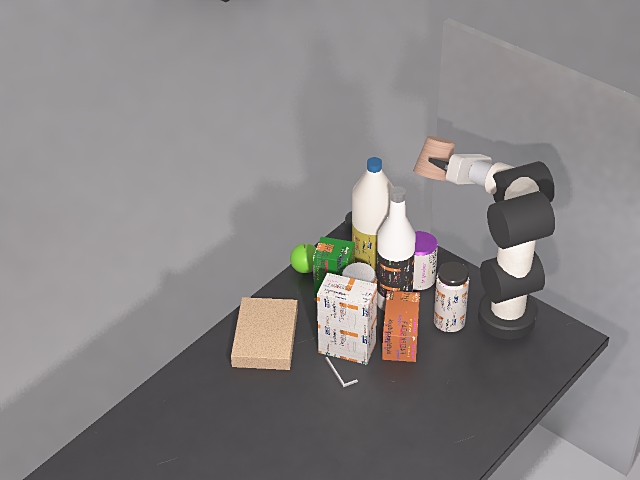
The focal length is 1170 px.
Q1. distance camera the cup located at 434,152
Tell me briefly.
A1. About 8.2 feet.

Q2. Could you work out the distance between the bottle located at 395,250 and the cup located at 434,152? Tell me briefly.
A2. About 1.0 feet apart.

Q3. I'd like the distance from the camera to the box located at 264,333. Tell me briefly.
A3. It's 7.7 feet away.

